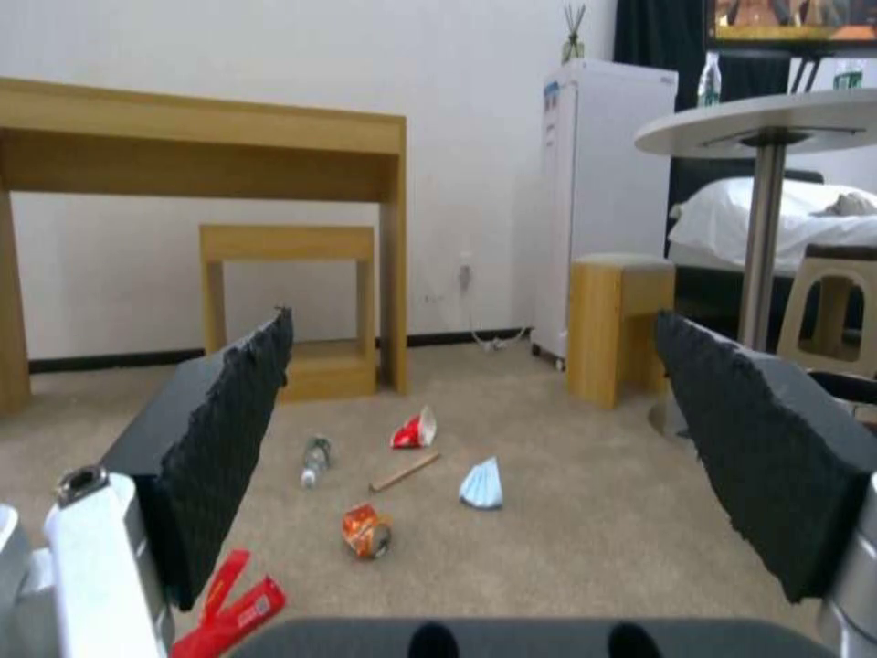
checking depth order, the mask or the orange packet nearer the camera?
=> the orange packet
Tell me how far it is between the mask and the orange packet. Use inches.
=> 11.2 inches
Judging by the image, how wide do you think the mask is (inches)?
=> 3.7 inches
